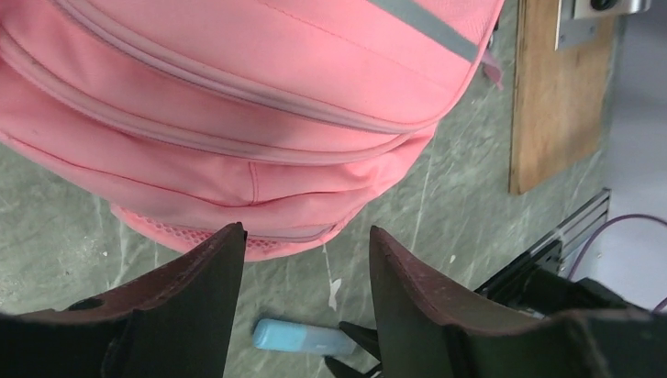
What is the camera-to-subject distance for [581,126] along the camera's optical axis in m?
0.570

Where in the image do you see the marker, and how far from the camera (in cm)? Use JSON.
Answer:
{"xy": [303, 338], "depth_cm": 33.4}

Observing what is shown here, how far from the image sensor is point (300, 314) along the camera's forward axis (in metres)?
0.348

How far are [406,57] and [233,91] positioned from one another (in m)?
0.085

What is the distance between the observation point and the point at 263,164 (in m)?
0.196

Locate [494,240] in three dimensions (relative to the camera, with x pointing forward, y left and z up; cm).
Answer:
(52.3, -21.1, -6.8)

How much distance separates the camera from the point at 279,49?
0.152m

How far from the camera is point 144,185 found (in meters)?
0.161

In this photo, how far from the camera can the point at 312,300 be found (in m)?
0.351

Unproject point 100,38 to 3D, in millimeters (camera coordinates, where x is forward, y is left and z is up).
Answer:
(120, 72, 47)

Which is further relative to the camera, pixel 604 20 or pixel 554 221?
pixel 554 221

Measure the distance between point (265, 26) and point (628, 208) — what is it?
80.9 centimetres

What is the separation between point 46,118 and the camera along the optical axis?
0.134m

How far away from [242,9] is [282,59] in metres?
0.025

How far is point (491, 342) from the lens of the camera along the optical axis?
4.4cm

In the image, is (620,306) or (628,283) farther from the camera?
(628,283)

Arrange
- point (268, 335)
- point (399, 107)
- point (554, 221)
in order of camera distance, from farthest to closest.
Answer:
point (554, 221) → point (268, 335) → point (399, 107)

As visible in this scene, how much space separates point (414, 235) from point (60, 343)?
15.36 inches
